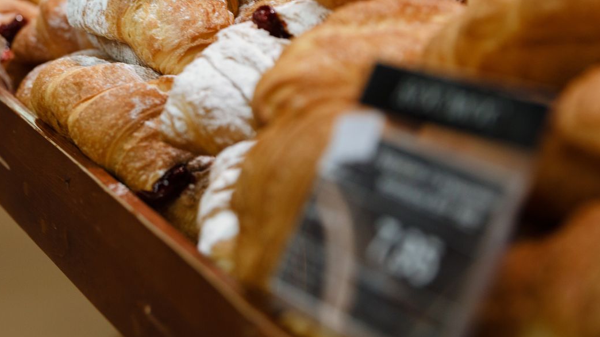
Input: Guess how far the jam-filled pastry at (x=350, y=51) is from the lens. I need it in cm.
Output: 66.3 centimeters
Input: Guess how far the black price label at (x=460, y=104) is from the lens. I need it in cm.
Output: 55.4 centimeters
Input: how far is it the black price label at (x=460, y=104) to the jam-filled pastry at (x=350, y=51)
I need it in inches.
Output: 4.4 inches
